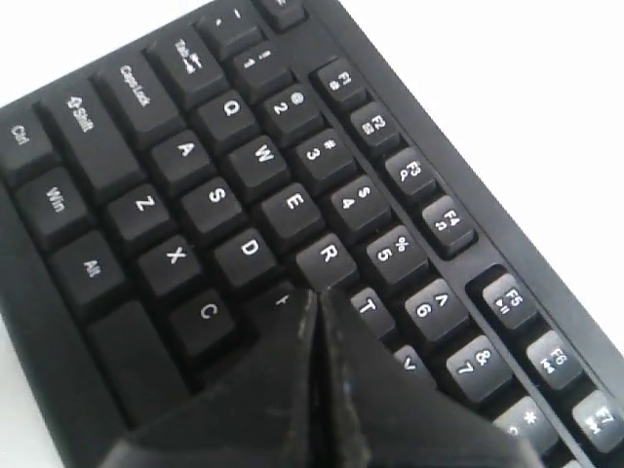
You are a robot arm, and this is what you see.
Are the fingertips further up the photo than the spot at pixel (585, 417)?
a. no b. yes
b. yes
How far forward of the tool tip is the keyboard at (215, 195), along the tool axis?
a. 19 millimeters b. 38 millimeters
b. 38 millimeters
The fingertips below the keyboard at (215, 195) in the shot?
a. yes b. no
a. yes
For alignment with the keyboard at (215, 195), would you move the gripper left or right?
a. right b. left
b. left
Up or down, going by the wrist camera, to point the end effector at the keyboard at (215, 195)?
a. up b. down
a. up
